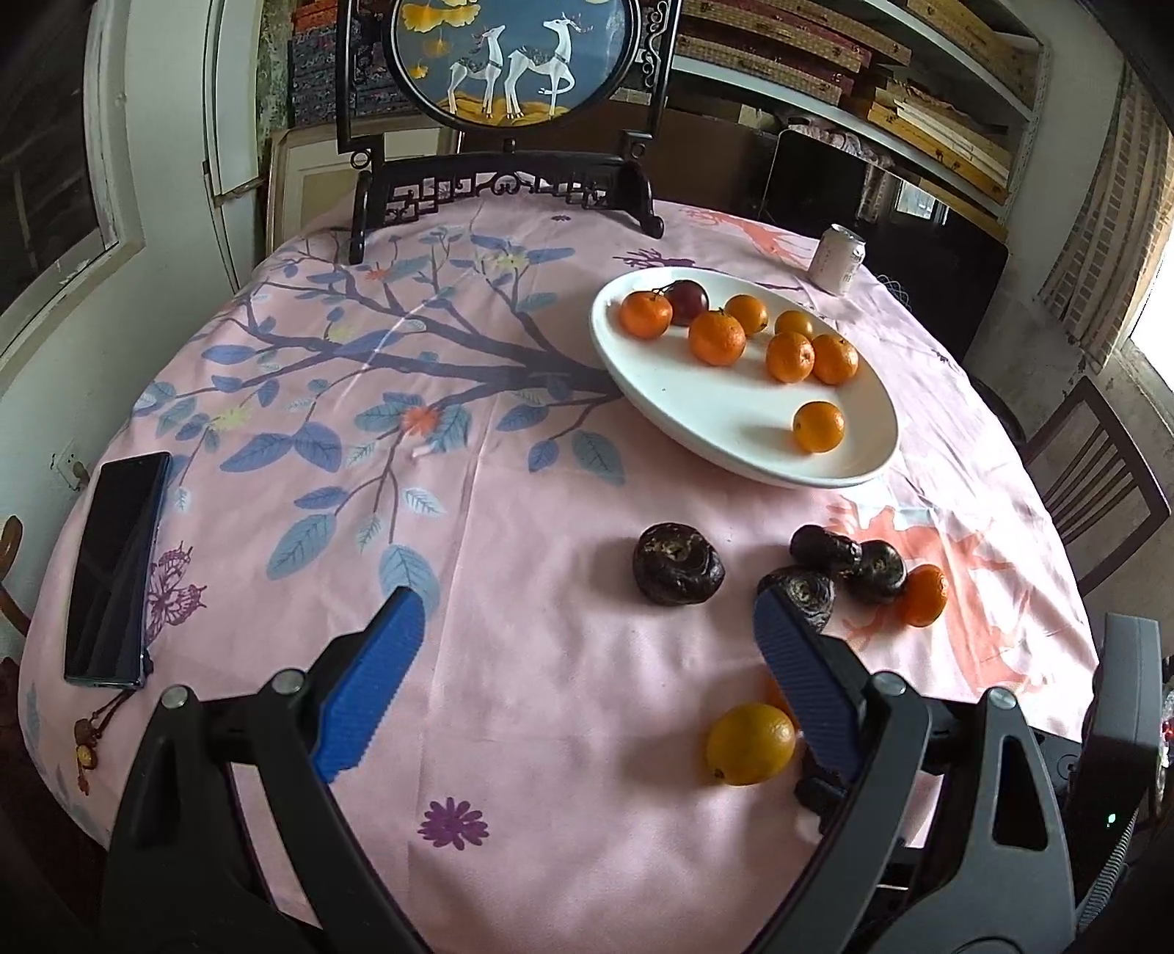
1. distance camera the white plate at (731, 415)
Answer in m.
0.300
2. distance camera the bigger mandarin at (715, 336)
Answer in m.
0.313
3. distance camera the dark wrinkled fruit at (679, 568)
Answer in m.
0.203
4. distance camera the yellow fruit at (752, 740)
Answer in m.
0.143
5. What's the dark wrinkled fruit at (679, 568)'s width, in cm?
4.3
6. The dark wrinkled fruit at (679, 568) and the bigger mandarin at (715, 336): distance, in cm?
18.8
